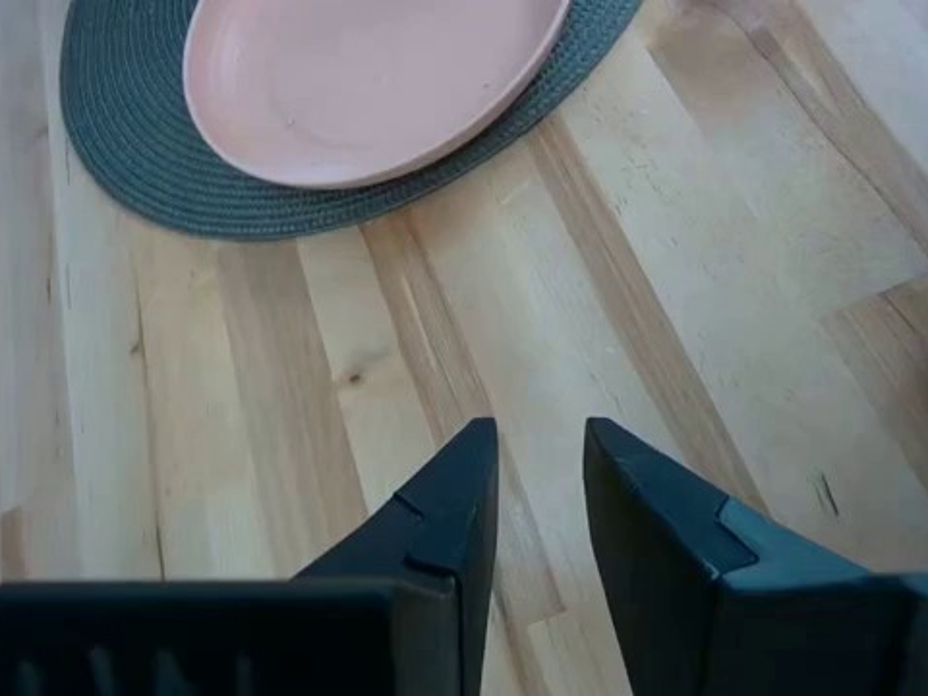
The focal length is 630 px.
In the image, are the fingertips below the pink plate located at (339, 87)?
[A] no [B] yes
[B] yes

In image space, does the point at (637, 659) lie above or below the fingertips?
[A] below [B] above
[A] below

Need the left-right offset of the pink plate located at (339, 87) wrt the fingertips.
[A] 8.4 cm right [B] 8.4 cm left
[B] 8.4 cm left

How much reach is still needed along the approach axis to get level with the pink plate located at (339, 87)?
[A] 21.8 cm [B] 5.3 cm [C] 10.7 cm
[A] 21.8 cm

